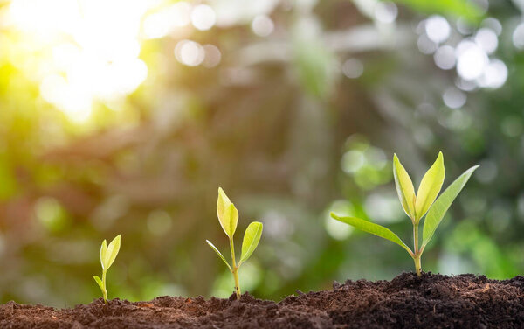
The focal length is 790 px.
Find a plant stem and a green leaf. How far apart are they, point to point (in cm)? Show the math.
Plant stem: at (235, 269), depth ≈ 41.9 cm
Green leaf: at (443, 206), depth ≈ 41.4 cm
Gap across the image ≈ 11.4 cm
Depth gap = 41.9 − 41.4 = 0.5 cm
Straight-line distance = √(gap across the image² + depth gap²) = √(11.4² + 0.5²) = 11.4 cm
